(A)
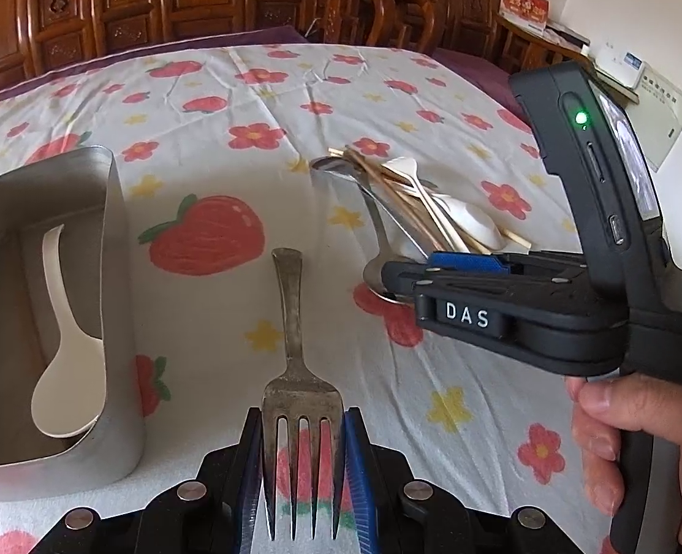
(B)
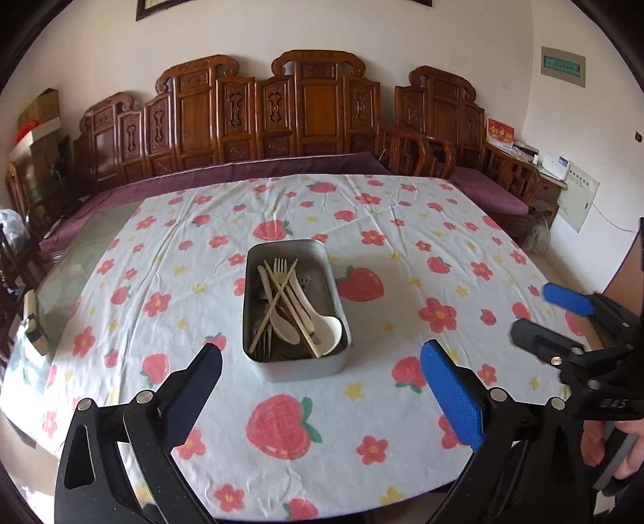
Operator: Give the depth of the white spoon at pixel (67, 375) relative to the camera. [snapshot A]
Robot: 5.5 inches
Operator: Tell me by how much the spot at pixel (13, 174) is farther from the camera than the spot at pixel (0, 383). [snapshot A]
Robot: 1.6 inches
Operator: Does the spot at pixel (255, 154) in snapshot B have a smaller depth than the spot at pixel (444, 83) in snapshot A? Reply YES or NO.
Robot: NO
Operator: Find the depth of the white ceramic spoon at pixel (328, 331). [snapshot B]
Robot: 12.2 inches
